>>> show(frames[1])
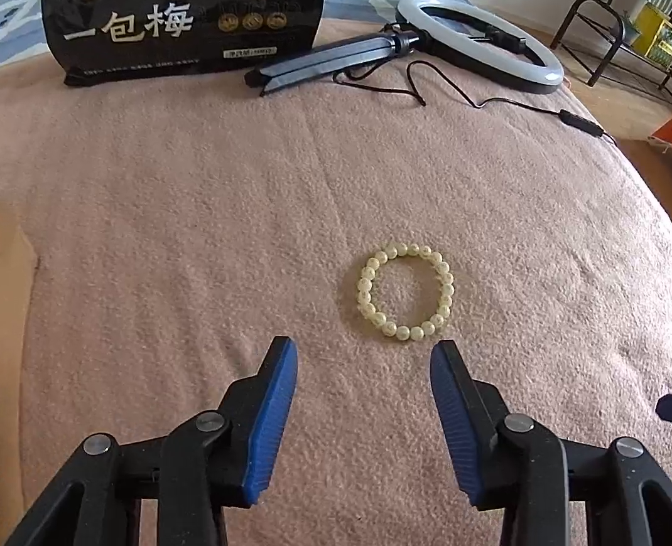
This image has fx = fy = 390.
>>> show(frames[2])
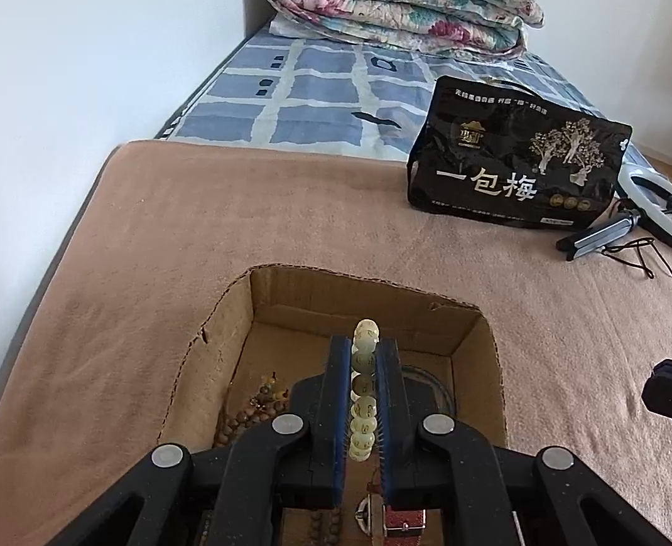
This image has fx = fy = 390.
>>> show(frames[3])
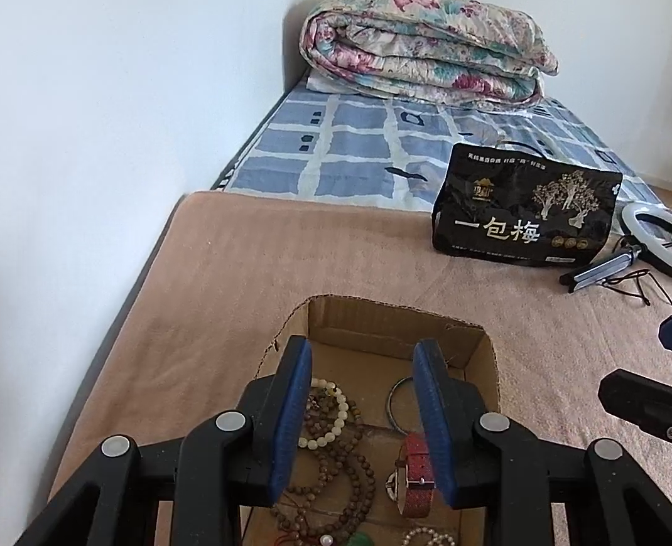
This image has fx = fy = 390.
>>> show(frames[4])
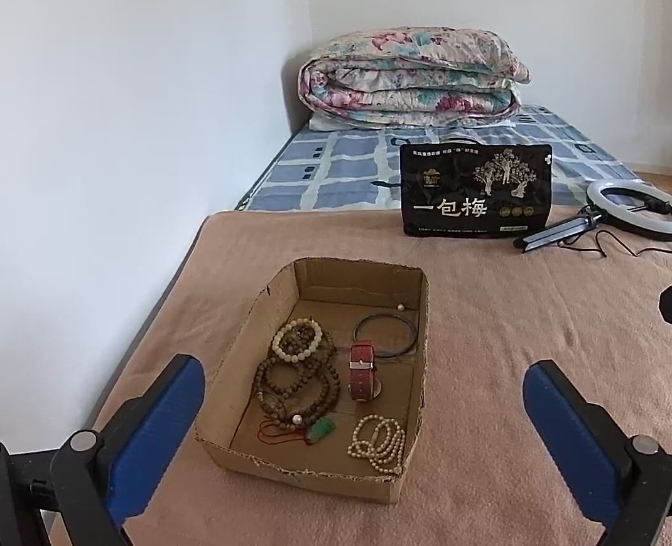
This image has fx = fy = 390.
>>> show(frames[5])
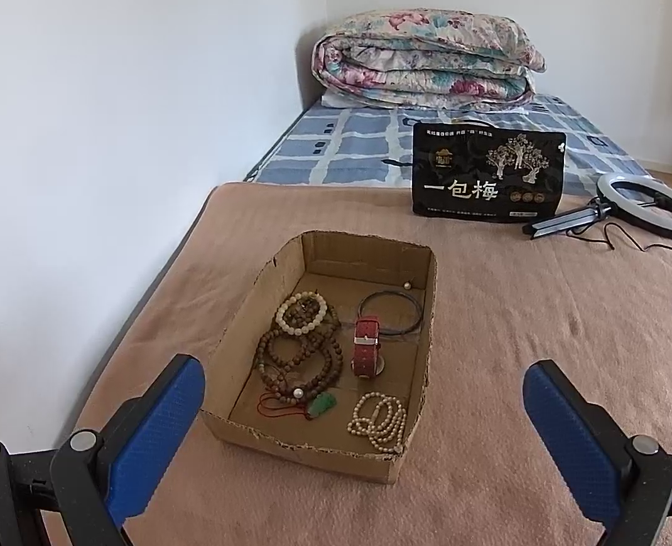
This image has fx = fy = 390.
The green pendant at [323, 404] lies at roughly 33.5 centimeters from the camera.
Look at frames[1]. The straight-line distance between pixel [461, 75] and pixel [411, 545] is 42.7 centimeters.
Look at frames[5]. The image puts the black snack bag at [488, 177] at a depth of 53.2 centimeters.
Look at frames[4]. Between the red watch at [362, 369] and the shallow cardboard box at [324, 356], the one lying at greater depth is the shallow cardboard box.
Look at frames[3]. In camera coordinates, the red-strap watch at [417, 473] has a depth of 22.3 centimeters.
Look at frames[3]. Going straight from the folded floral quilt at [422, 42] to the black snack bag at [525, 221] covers 72.9 centimeters.
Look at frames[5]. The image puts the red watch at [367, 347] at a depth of 32.9 centimeters.
